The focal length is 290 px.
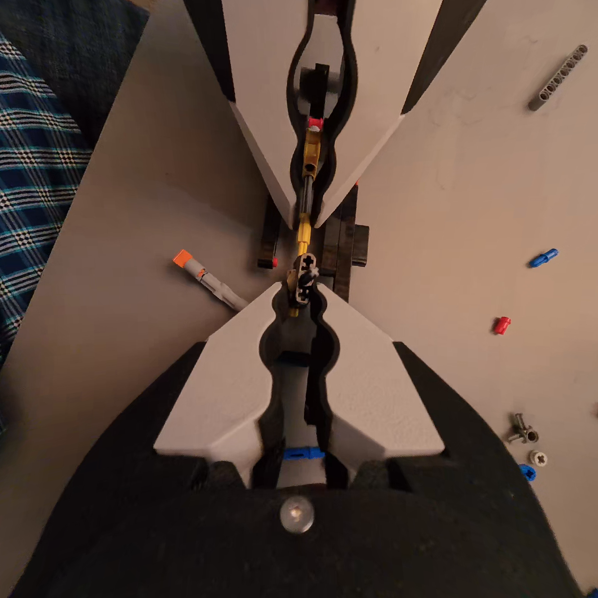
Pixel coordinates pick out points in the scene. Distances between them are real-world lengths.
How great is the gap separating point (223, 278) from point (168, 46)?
0.147m

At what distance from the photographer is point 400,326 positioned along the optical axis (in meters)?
0.166

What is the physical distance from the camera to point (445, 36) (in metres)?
0.092

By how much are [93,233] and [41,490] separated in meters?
0.131

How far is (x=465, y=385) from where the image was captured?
0.535 feet

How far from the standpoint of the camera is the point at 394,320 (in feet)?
0.547

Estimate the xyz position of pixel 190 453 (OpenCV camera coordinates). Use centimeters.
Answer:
(-2.3, 3.4, 6.1)

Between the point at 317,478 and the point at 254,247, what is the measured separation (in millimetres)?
130

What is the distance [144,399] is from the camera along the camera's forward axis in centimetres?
7.3

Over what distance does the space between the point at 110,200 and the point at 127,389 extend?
0.341ft

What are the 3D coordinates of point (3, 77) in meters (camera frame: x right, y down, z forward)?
(-0.161, -0.120, 0.166)

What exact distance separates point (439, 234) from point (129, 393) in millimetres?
196

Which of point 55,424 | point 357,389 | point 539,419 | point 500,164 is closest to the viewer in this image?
point 357,389

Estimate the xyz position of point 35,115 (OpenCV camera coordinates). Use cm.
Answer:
(-14.9, -10.3, 17.1)

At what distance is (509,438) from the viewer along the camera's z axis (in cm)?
15.5

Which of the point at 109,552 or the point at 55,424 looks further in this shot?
the point at 55,424

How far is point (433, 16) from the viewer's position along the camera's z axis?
0.089 m

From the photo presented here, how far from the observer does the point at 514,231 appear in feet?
0.599

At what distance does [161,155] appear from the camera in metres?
0.172

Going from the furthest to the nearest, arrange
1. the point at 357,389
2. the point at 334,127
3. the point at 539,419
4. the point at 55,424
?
the point at 539,419, the point at 55,424, the point at 334,127, the point at 357,389

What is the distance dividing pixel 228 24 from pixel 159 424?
0.369 feet

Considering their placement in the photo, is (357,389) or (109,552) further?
(357,389)

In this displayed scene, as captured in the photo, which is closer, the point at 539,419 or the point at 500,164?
the point at 539,419
